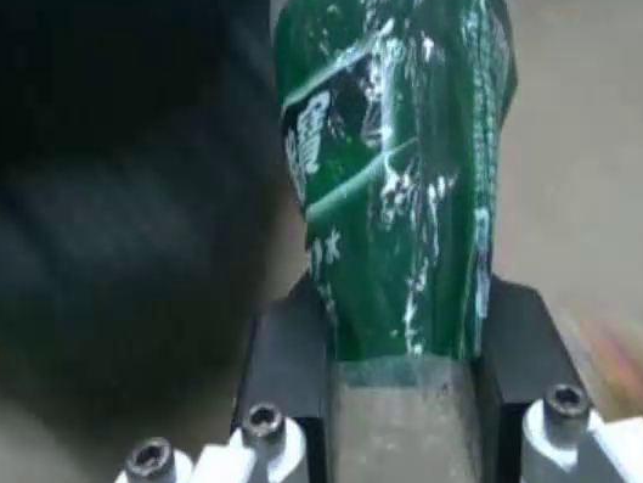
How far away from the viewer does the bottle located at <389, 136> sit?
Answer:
About 11 cm.
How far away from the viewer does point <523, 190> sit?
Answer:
About 70 cm.
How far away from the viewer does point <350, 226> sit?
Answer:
About 11 cm.
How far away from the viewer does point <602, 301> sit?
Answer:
About 54 cm.
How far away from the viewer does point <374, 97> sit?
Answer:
About 11 cm.
